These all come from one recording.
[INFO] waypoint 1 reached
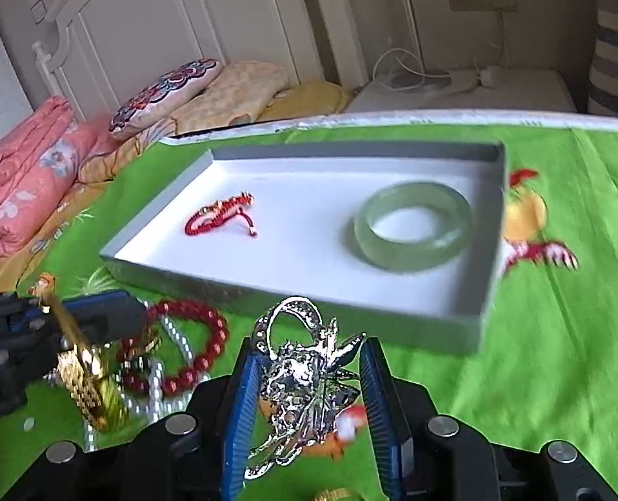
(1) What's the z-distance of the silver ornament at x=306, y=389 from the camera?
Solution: Roughly 11.4 cm from the viewpoint.
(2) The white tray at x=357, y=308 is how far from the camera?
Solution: About 18.9 cm from the camera.
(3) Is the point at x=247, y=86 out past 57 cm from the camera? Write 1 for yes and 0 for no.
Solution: 1
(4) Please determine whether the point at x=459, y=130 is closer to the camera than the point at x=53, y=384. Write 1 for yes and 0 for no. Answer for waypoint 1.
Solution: 0
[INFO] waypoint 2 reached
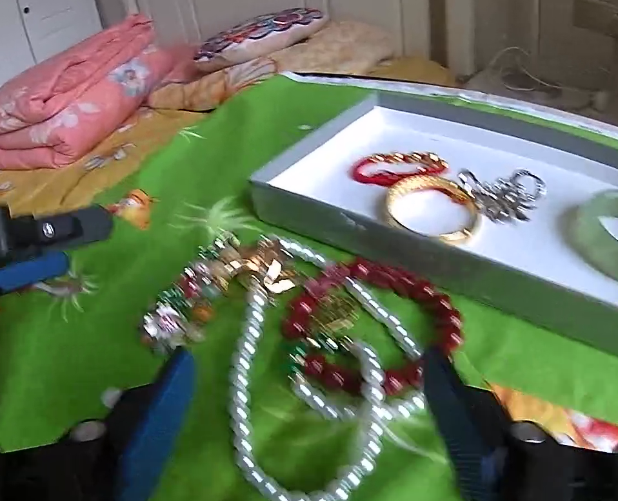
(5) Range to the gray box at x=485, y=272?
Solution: I'd estimate 17.1 cm.
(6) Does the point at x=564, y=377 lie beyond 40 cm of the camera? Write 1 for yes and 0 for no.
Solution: 0
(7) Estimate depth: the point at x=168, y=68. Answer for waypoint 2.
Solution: Its depth is about 110.5 cm.
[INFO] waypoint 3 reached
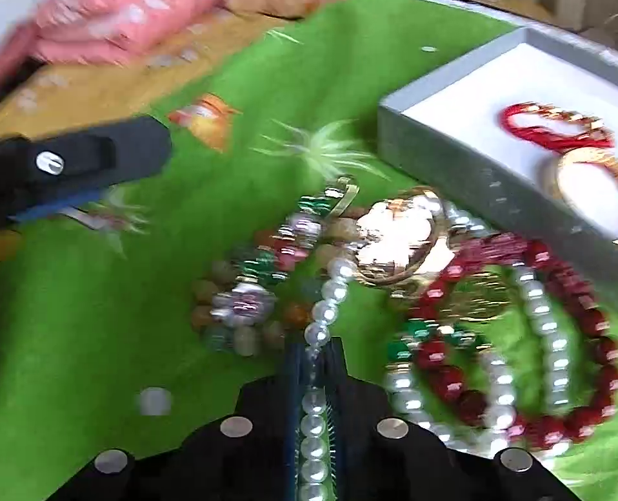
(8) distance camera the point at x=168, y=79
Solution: 67.2 cm, roughly.
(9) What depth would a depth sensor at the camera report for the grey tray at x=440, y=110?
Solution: Estimated at 19.5 cm.
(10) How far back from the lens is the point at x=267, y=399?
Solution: Maybe 8.5 cm.
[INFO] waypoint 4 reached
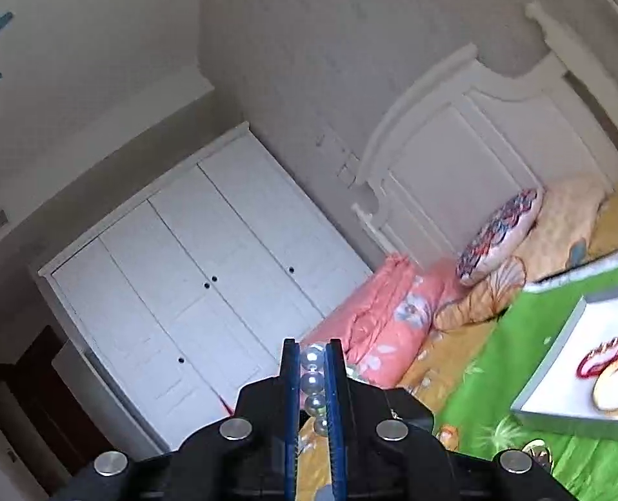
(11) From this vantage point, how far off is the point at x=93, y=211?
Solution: That's 289.1 cm.
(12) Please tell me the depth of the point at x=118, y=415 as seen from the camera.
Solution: 235.0 cm or so.
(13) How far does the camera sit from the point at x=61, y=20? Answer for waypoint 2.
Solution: I'd estimate 156.3 cm.
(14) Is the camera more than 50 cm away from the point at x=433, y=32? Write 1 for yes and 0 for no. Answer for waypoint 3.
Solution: 0
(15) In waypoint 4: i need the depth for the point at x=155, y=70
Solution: Approximately 253.6 cm.
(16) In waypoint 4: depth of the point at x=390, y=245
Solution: I'd estimate 215.1 cm.
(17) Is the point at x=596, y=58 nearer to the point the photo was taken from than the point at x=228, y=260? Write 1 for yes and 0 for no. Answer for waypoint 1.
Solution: 0
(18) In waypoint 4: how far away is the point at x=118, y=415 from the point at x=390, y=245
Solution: It comes to 212.2 cm.
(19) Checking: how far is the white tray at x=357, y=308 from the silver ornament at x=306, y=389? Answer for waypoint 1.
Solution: Best guess: 7.9 cm.
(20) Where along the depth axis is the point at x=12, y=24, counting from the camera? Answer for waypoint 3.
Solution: 126.6 cm.
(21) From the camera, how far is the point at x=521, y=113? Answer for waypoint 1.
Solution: The point at x=521, y=113 sits about 35.8 cm away.
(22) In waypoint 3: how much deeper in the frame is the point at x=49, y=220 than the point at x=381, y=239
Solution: About 7.0 cm further away.
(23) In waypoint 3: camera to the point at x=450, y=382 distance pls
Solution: It's roughly 11.4 cm from the lens.
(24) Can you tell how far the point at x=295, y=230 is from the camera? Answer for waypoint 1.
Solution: The camera is 29.9 cm from the point at x=295, y=230.
